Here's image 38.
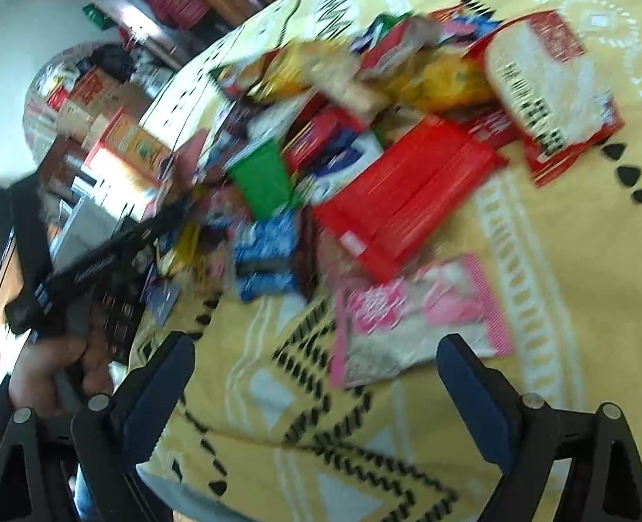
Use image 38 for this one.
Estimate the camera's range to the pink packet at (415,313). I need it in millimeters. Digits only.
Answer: 136
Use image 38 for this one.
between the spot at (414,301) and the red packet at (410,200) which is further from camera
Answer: red packet at (410,200)
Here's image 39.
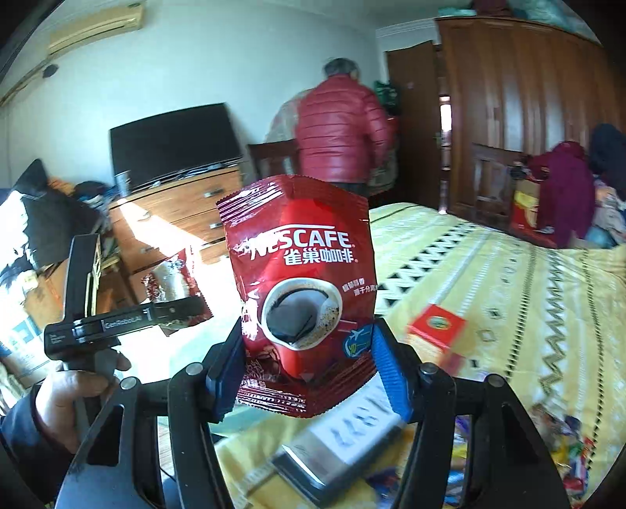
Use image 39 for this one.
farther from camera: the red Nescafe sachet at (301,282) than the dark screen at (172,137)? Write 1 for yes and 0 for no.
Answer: 0
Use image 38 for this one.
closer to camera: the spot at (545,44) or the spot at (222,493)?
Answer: spot at (545,44)
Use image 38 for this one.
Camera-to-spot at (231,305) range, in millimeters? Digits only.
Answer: 247
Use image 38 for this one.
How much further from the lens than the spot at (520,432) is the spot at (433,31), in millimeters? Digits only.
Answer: 107
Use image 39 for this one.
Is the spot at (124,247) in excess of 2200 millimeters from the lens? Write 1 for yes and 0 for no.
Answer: 0
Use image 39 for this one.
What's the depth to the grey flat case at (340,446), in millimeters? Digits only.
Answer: 199
